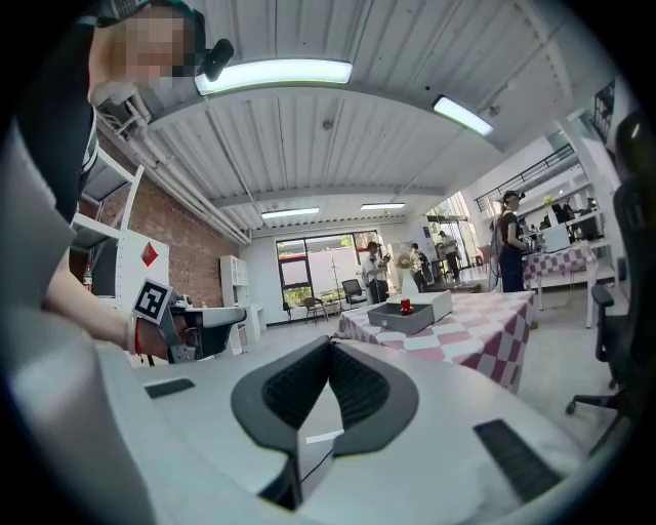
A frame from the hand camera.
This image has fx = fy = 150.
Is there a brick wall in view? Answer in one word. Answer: Yes
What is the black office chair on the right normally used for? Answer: It is normally used for sitting on, such as at a desk.
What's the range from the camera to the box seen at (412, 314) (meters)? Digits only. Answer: 0.45
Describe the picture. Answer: A wide-angle view past a dark gripper shows a bright room with a brick wall, tables with checkered cloths, office chairs and several people standing around.
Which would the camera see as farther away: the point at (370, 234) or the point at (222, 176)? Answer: point at (370, 234)
